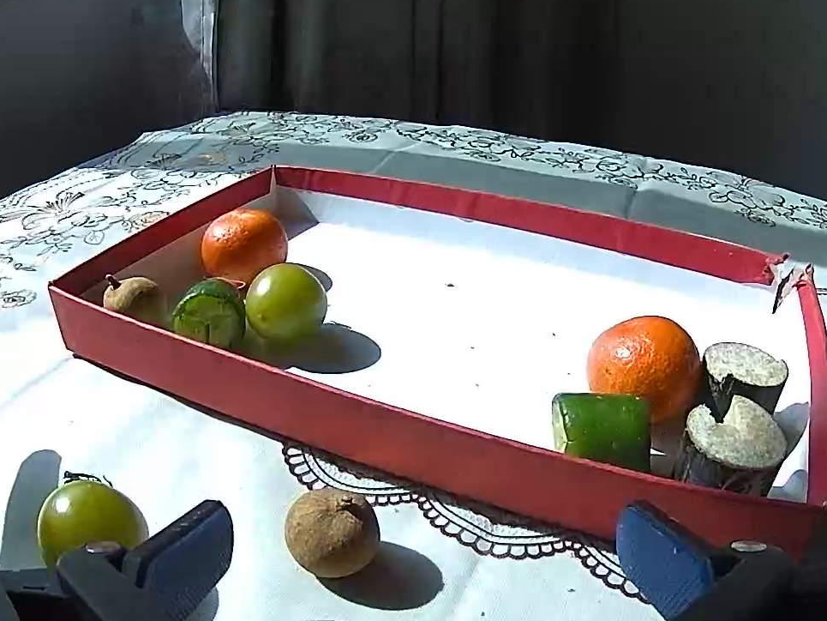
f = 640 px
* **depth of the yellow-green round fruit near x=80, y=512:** 154 mm
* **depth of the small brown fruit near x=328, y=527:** 166 mm
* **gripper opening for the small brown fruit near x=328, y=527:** 26 mm
